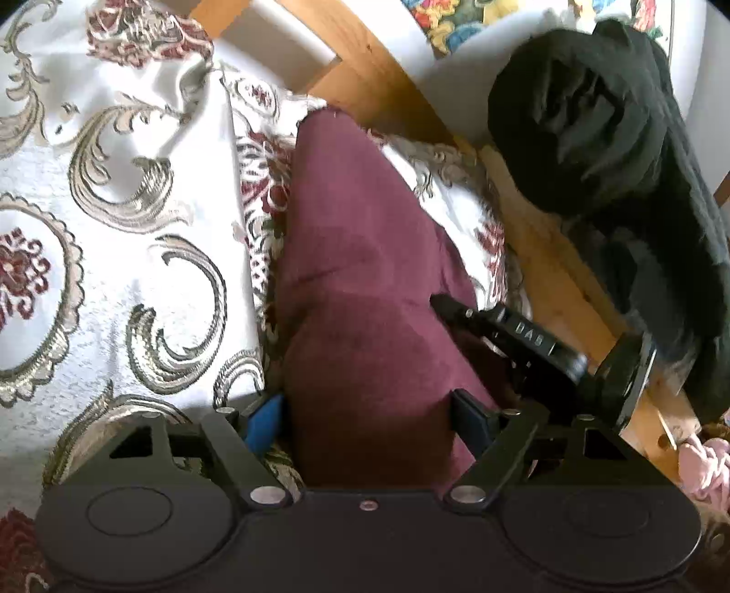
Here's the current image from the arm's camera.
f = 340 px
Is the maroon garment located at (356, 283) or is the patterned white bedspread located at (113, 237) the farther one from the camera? Out of the maroon garment located at (356, 283) and the patterned white bedspread located at (113, 237), the one further from the camera is the maroon garment.
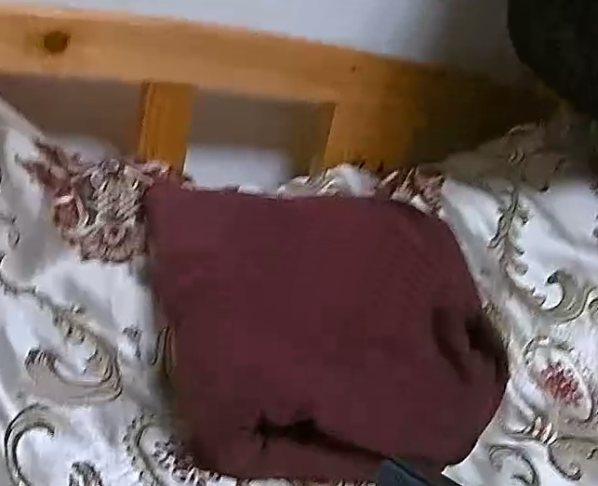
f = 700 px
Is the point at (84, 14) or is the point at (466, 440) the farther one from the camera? Out of the point at (84, 14) and the point at (466, 440), the one further from the camera is the point at (84, 14).
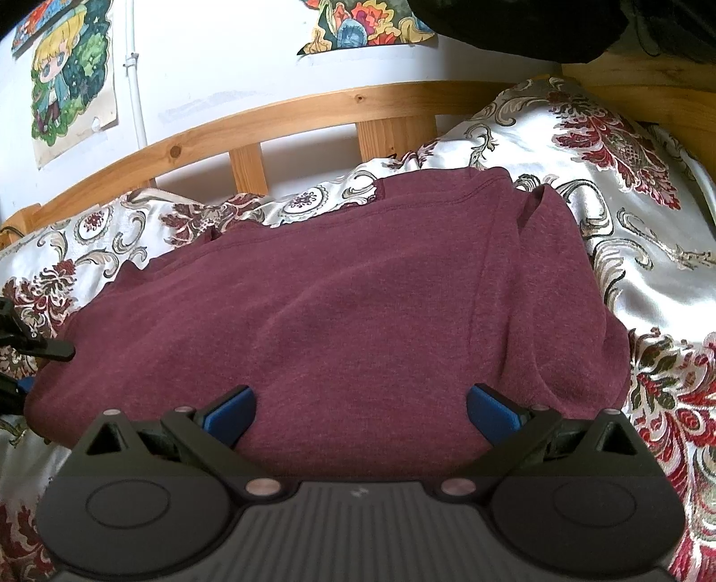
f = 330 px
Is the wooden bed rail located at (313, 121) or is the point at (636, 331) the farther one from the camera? Out of the wooden bed rail located at (313, 121) and the point at (636, 331), the one further from the camera is the wooden bed rail located at (313, 121).
